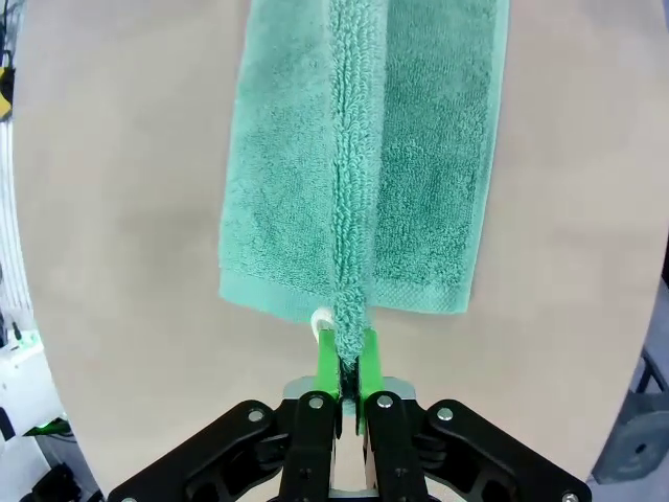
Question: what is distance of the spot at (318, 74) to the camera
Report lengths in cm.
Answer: 21.3 centimetres

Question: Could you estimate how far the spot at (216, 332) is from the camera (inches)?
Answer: 11.0 inches

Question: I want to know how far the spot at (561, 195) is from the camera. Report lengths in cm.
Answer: 20.4 centimetres

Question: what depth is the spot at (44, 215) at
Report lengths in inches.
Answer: 11.7 inches

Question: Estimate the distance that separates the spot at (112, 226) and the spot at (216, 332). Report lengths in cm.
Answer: 12.6 centimetres

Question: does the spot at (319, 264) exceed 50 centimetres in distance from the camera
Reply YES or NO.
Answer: NO

